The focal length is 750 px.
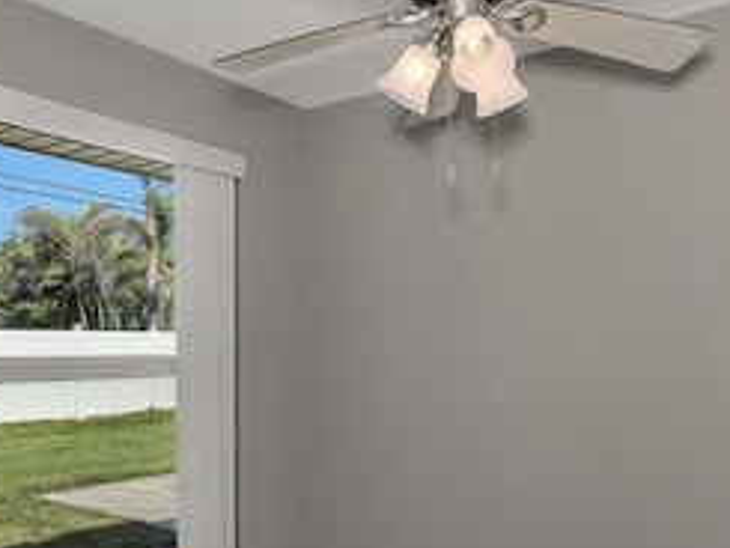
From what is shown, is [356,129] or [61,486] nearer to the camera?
[61,486]

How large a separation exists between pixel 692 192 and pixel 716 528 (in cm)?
97

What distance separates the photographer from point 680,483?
6.99ft

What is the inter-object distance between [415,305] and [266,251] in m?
0.64

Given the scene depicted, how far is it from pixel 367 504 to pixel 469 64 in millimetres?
1857

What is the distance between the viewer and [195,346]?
2.71 m

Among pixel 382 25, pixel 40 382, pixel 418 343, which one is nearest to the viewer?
pixel 382 25

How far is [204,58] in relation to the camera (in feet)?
8.77

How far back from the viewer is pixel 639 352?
88.4 inches

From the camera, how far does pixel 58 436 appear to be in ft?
7.81

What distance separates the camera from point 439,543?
261 centimetres

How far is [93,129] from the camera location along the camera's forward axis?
2.40 m

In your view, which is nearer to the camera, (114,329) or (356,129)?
(114,329)

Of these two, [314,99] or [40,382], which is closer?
[40,382]

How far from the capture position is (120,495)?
2563mm

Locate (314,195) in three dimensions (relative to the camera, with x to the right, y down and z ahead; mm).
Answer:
(-200, -296, 3110)

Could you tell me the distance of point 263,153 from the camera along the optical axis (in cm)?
299

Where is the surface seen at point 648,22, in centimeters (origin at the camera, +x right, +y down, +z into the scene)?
(58, -50, 159)

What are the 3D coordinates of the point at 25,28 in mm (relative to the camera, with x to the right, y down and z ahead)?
(-958, -676, 2266)

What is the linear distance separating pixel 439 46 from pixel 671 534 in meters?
1.54

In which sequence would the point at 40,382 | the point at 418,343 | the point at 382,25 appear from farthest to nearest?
the point at 418,343 → the point at 40,382 → the point at 382,25

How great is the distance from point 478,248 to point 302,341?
86cm

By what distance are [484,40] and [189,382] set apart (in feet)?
5.59
